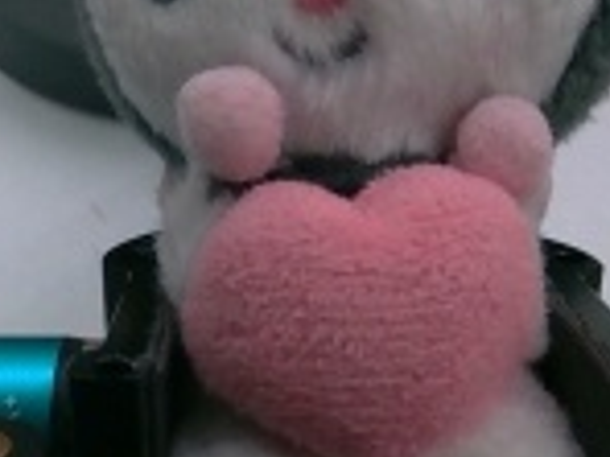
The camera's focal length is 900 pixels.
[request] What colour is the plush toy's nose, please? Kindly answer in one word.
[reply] Red
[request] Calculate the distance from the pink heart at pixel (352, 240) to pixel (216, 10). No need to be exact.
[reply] 1 in
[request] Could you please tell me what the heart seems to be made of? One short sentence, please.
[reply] The heart seems to be made of soft, fuzzy plush fabric.
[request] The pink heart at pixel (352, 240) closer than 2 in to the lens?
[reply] No
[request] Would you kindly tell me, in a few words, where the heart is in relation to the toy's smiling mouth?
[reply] Below the mouth
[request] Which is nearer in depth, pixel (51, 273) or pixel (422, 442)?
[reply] Pixel (422, 442)
